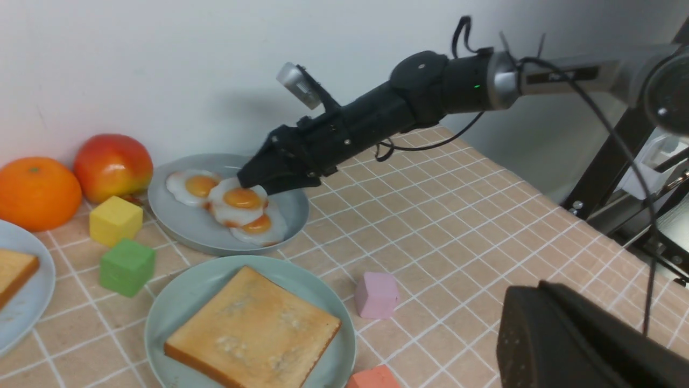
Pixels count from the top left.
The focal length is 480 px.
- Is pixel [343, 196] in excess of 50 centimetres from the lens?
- yep
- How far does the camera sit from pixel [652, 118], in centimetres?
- 39.1 centimetres
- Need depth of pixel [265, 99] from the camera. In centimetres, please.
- 67.4 centimetres
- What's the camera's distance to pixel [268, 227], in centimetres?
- 57.4 centimetres
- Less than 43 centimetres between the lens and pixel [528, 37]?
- nope
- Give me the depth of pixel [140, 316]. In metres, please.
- 0.443 metres
